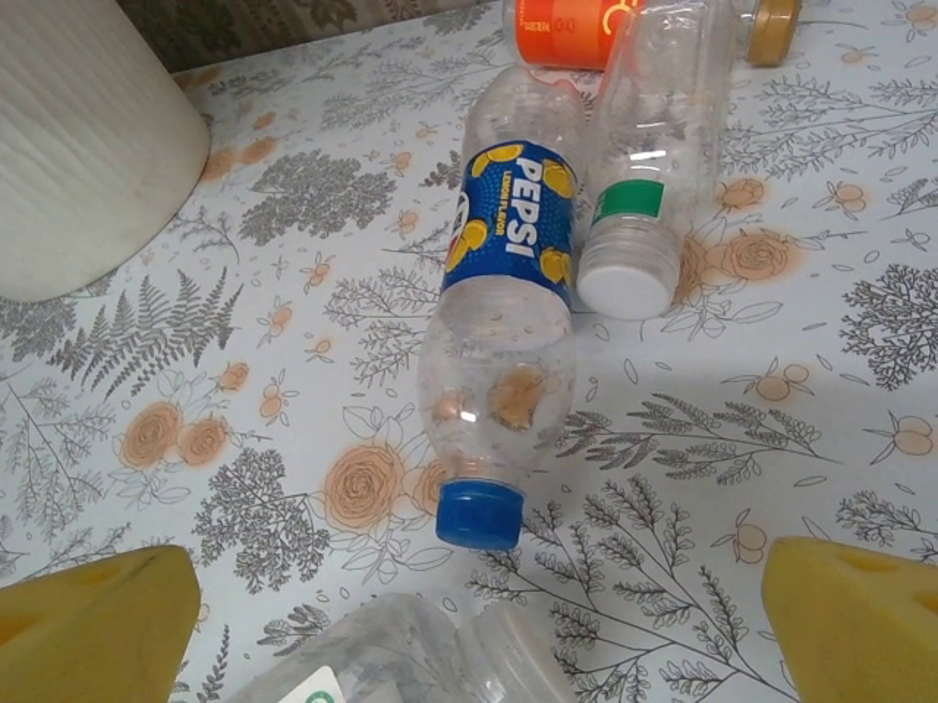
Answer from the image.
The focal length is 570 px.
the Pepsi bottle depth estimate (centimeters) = 22
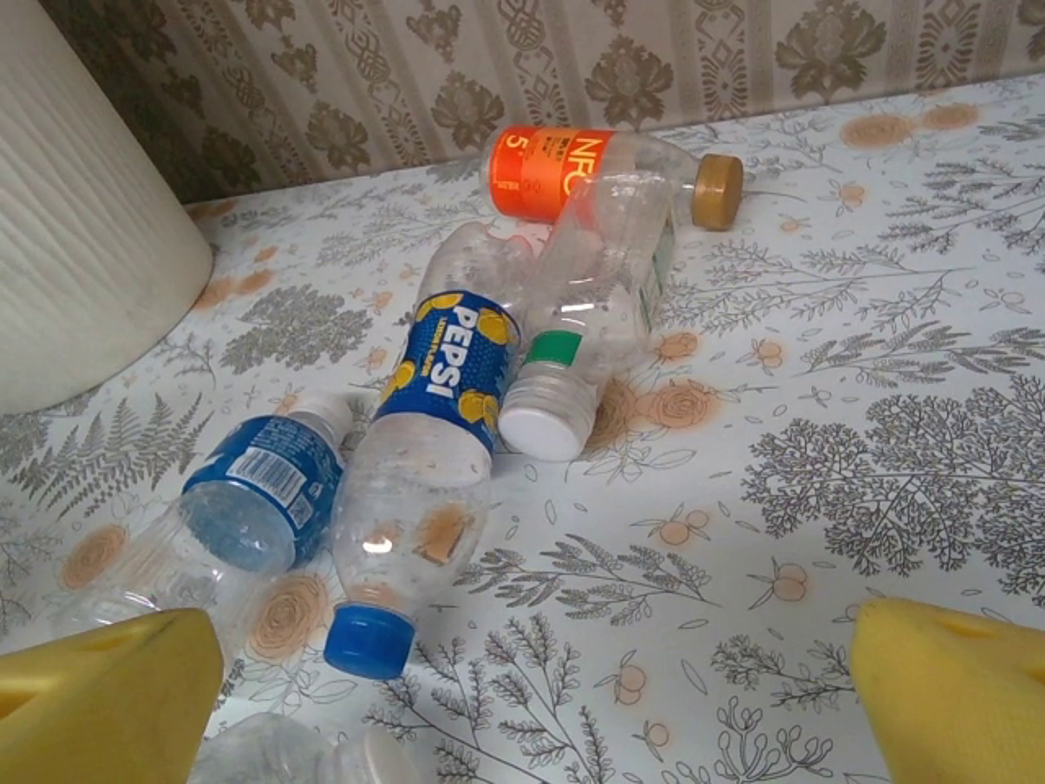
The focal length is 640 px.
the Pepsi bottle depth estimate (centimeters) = 26
